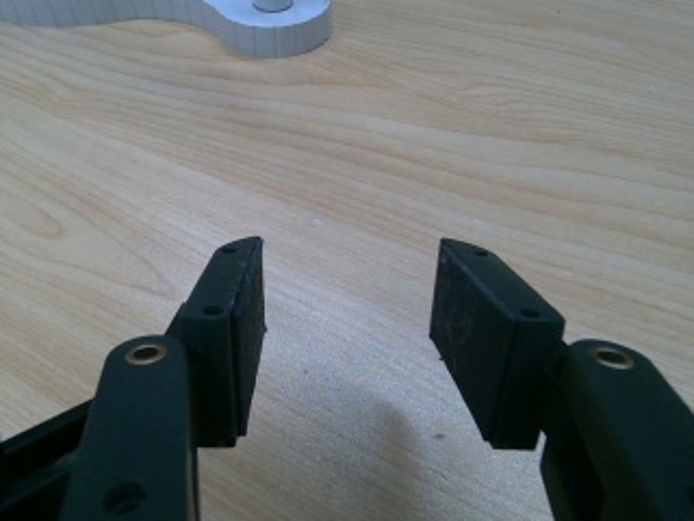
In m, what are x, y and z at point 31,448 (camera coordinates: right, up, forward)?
(-0.042, -0.025, 0.060)

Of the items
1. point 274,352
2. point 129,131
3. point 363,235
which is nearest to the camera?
point 274,352

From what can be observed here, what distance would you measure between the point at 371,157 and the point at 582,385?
0.438ft

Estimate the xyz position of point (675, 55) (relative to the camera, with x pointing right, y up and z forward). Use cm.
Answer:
(16.3, 10.2, 24.6)

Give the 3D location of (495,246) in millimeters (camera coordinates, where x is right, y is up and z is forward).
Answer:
(49, 5, 161)

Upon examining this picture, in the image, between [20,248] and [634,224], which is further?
[634,224]

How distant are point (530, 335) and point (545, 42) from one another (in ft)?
0.737

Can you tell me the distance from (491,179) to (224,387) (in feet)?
0.458

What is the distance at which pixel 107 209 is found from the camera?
159 mm

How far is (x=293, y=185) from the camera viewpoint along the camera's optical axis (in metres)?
0.172

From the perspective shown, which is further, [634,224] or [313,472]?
[634,224]

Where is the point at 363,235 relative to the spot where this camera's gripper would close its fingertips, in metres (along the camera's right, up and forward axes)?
(0.005, 0.015, 0.047)

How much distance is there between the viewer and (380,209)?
16.8 cm

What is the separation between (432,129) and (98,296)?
0.142m

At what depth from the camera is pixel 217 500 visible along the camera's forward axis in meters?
0.107

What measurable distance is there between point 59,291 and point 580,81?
235mm

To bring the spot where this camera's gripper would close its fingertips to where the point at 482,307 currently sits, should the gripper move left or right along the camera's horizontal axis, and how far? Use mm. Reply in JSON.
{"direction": "right", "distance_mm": 23}

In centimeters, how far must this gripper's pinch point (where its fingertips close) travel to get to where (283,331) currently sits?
3.3

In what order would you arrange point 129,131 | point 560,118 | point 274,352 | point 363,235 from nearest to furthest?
point 274,352 → point 363,235 → point 129,131 → point 560,118

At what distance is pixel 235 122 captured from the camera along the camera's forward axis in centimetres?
19.3

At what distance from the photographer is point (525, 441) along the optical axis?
0.081 m

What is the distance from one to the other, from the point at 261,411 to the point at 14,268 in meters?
0.094

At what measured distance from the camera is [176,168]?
6.85 inches

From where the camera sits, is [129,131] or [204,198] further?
[129,131]

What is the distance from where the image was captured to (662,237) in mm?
168

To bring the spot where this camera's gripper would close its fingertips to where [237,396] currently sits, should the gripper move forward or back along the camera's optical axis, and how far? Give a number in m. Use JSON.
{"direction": "back", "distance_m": 0.037}

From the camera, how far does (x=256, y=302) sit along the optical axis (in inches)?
3.86
